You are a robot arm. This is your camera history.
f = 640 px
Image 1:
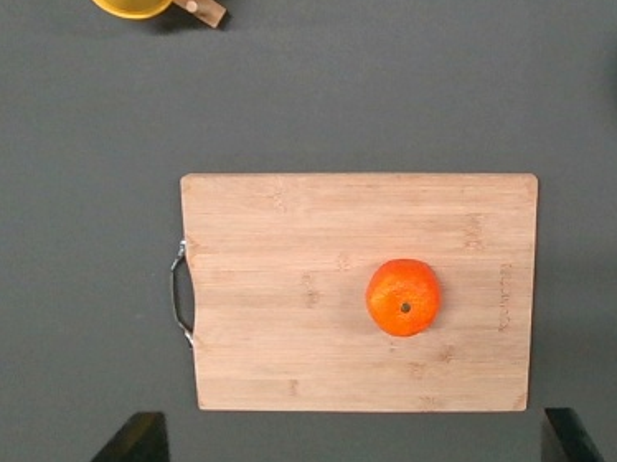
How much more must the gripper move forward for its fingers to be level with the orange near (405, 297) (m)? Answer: 0.389
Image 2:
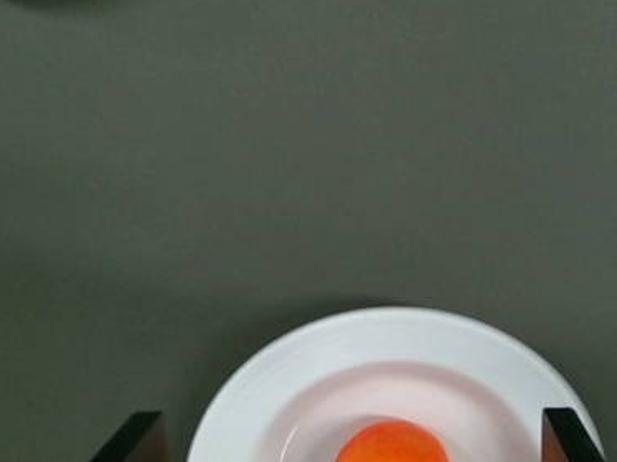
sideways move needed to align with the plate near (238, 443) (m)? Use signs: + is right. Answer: -0.073
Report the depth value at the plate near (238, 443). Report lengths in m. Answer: 0.331
